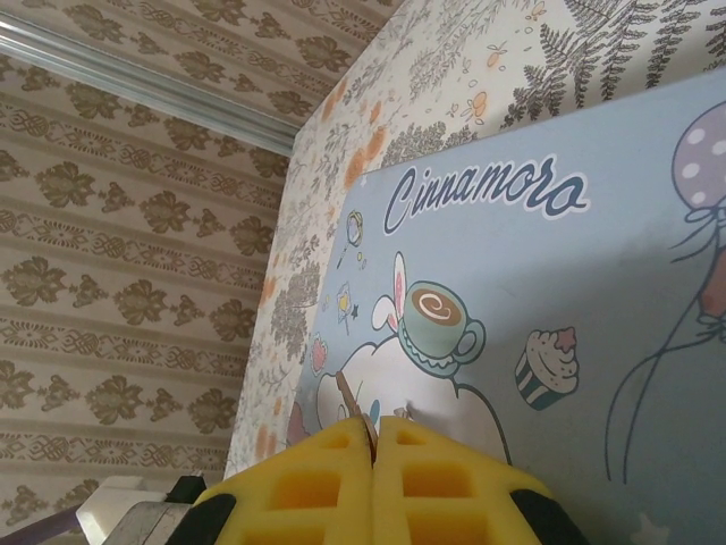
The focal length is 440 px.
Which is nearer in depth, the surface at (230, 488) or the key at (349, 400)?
The surface at (230, 488) is nearer the lens.

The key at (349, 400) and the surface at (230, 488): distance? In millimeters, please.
88 millimeters

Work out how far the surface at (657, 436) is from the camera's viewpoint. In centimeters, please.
The depth is 6.9 centimeters.

